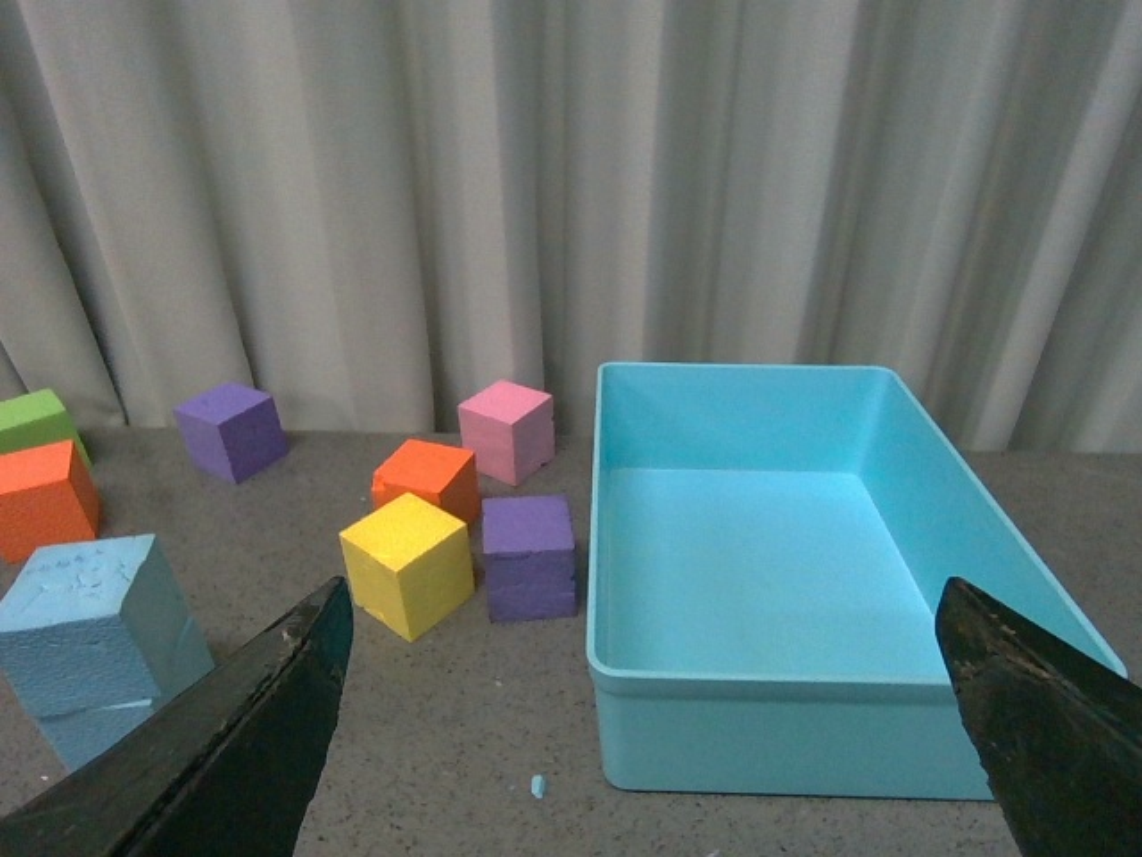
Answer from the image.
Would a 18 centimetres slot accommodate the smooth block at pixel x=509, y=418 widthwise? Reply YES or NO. YES.
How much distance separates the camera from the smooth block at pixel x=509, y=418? Approximately 59 centimetres.
